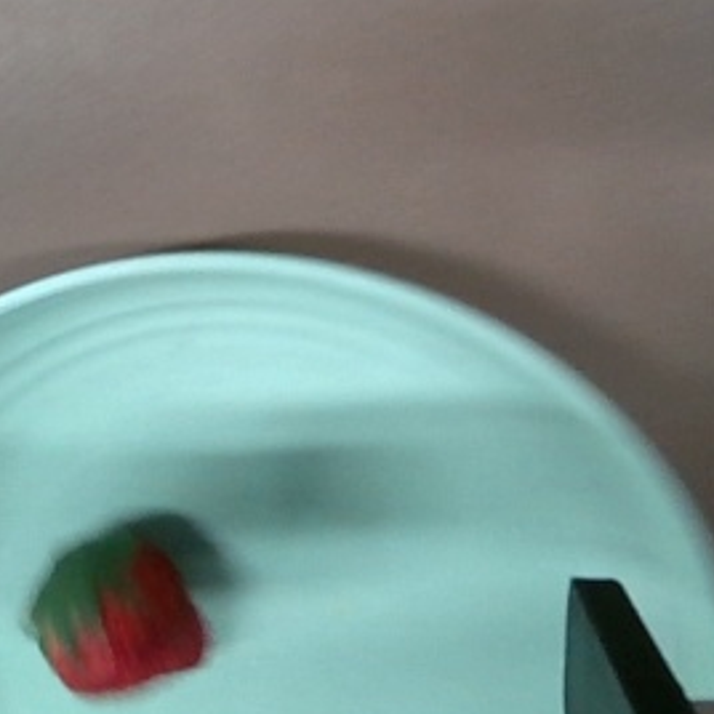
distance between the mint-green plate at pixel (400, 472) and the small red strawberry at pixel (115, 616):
0.06 meters
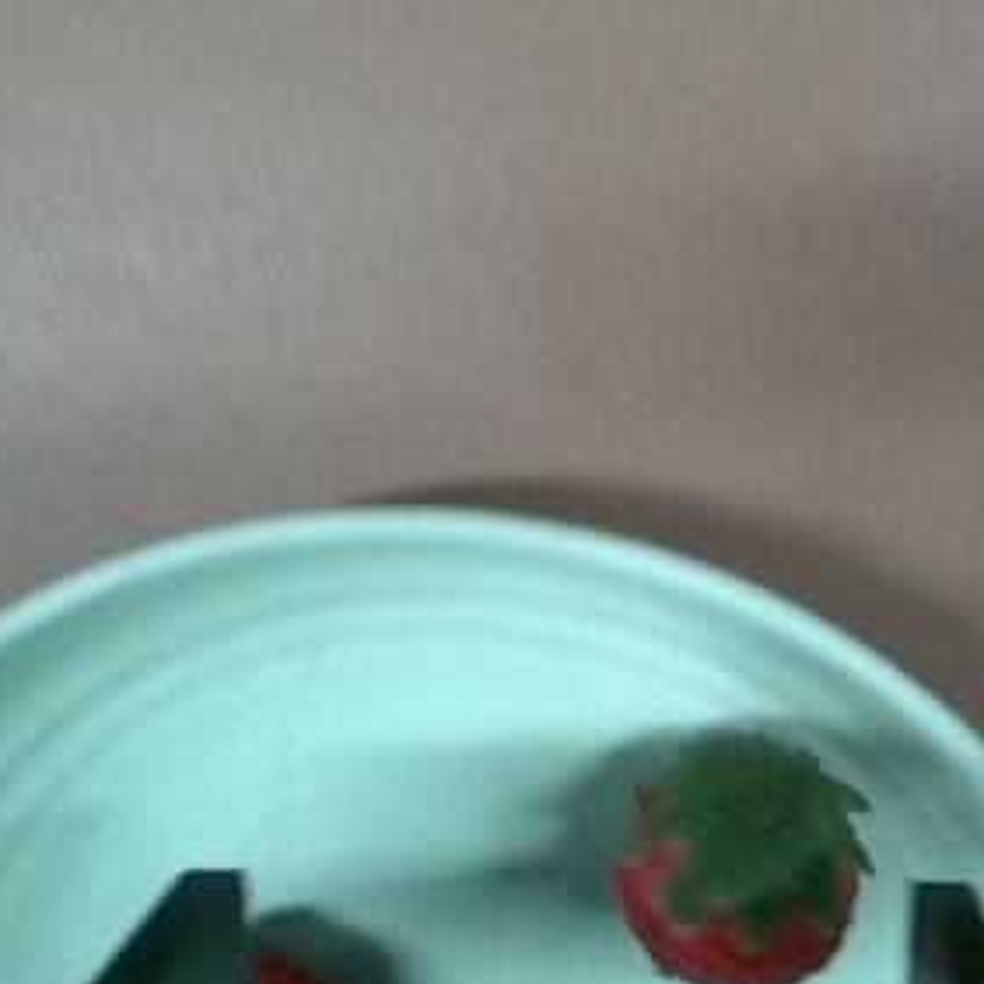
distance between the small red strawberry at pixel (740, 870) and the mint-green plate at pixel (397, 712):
0.05 meters
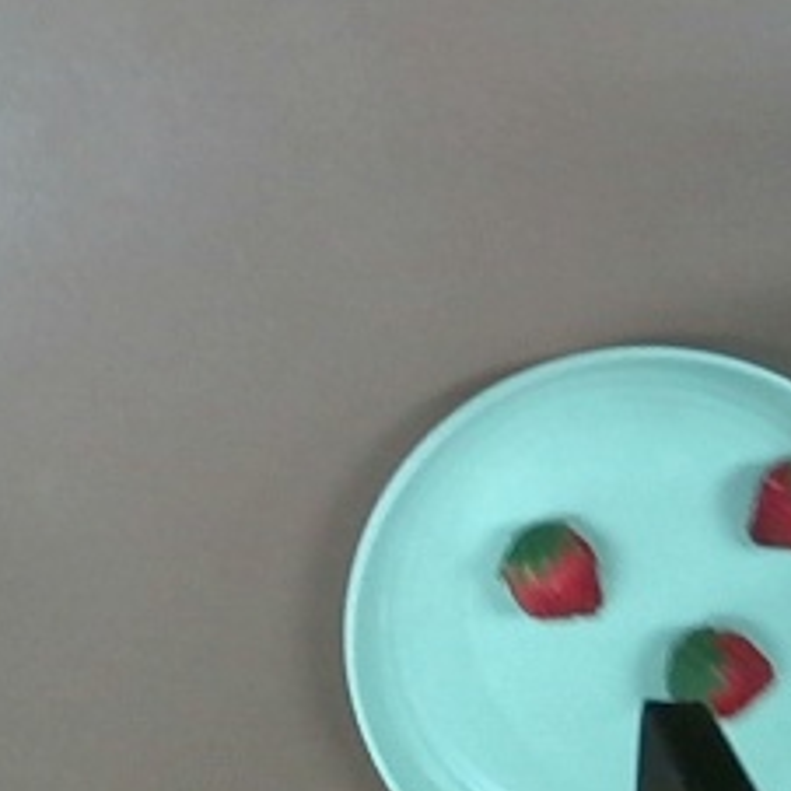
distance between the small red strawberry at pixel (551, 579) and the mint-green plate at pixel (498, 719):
0.07 meters
